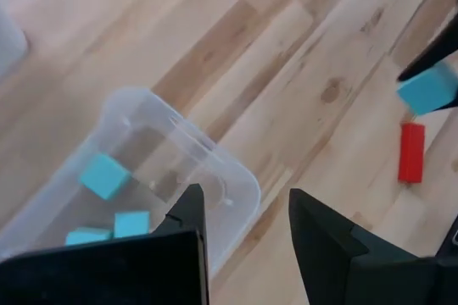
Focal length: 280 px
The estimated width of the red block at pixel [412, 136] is 1 inch.
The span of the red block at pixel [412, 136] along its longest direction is 3 inches.
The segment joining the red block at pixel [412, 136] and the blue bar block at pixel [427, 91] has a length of 7 inches.
